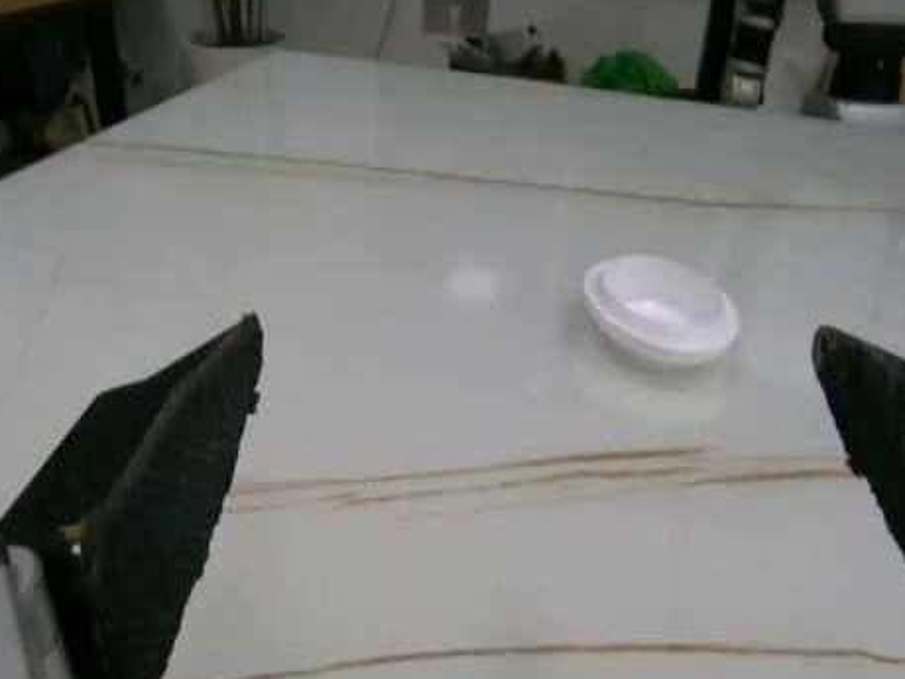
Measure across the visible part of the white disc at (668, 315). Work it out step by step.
Actual size ~ 9.5 cm
Edges: (586, 271), (728, 348)
Size in the image = sqrt((728 - 586)**2 + (348 - 271)**2) = 162 px
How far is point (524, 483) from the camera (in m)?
0.30
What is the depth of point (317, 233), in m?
0.48
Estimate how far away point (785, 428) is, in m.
0.34
